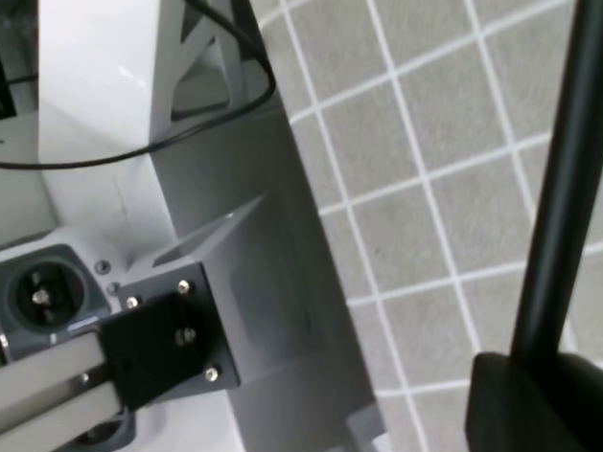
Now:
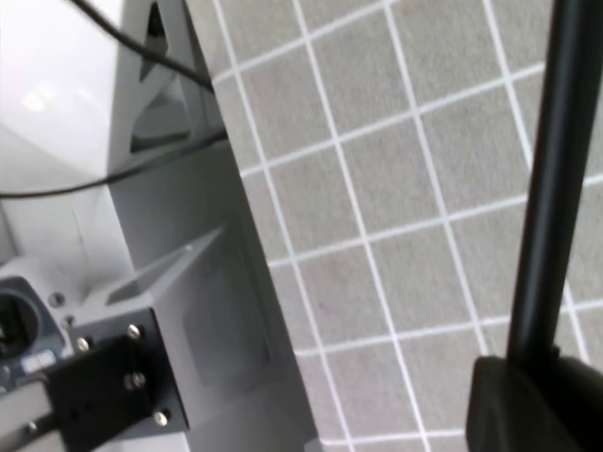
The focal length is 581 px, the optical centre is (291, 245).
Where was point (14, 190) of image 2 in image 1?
[57, 161]
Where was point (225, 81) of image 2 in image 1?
[274, 22]
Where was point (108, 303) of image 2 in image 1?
[155, 265]
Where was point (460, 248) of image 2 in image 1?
[529, 179]
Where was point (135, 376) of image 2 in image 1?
[186, 331]
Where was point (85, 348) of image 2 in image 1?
[135, 305]
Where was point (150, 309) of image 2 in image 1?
[200, 264]
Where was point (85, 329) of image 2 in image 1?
[134, 288]
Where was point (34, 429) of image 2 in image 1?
[86, 380]
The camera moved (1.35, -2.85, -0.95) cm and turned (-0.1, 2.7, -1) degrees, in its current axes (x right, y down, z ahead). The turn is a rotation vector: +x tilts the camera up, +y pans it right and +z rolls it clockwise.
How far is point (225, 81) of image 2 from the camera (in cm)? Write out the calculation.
Same point in image 1: (274, 22)
Lens distortion: small
Corrected for the turn = (274, 22) rotated by (0.1, -2.7, 1) degrees = (250, 20)
Parallax in y = 20 - 81 = -61 px
Pixels from centre = 20 - 245 = -225 px
Depth = (focal length × move down - pixels from centre × move ahead) / parallax = (581 × (-2.85) - (-225) × (-0.95)) / (-61) = (-1655.85 - 213.75) / (-61) = -1869.6 / (-61) = 30.6 cm
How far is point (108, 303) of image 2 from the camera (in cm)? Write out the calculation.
Same point in image 1: (155, 265)
Lens distortion: small
Corrected for the turn = (155, 265) rotated by (0.1, -2.7, 1) degrees = (125, 262)
Parallax in y = 262 - 303 = -41 px
Pixels from centre = 262 - 245 = 17 px
Depth = (focal length × move down - pixels from centre × move ahead) / parallax = (581 × (-2.85) - 17 × (-0.95)) / (-41) = (-1655.85 - (-16.15)) / (-41) = -1639.7 / (-41) = 40.0 cm
